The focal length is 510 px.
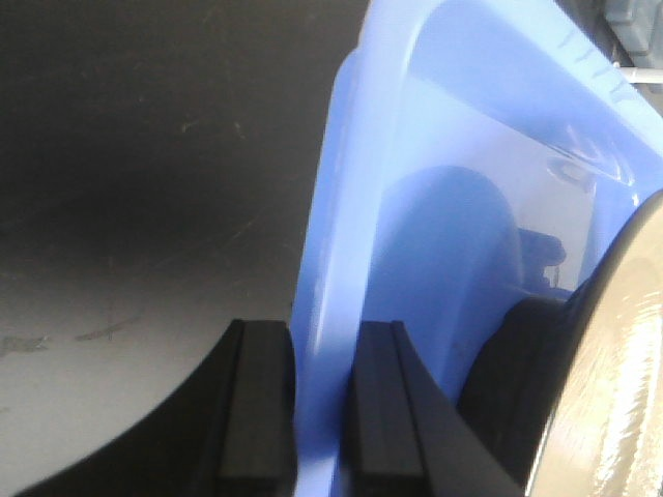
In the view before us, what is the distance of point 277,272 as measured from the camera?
0.347m

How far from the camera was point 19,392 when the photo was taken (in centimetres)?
23.8

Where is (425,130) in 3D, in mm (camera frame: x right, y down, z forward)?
(31, -28, 149)

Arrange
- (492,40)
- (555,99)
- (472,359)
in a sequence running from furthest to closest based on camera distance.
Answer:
(472,359) > (555,99) > (492,40)

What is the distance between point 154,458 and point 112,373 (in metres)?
0.229

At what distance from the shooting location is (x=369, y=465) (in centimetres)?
6.6

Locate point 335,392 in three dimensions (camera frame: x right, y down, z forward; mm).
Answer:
(3, 31, 96)

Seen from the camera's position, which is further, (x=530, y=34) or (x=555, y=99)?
(x=555, y=99)

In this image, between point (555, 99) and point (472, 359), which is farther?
point (472, 359)

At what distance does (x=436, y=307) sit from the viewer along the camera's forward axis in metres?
0.174

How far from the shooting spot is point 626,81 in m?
0.174

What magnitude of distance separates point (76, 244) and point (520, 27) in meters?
0.223

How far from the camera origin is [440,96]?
150 mm

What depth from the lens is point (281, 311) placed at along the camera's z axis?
349mm

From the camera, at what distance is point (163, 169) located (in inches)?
11.41

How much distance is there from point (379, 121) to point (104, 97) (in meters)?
0.209

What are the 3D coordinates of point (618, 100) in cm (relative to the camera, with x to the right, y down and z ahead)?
(9.6, -4.0, 16.5)

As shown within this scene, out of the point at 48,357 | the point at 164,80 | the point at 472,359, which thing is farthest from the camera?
the point at 164,80

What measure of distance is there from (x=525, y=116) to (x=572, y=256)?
0.267 feet

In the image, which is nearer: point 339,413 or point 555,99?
point 339,413

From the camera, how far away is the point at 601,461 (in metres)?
0.222

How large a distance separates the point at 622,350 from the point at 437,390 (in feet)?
0.551

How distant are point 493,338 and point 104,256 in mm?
195
